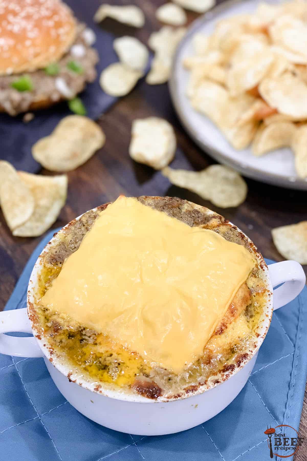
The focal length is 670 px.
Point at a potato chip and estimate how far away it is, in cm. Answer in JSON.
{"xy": [211, 184], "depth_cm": 45.7}
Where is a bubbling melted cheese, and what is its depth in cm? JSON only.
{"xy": [150, 282], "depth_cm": 27.8}
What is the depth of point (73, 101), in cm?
52.0
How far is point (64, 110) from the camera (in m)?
0.526
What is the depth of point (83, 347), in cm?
27.7
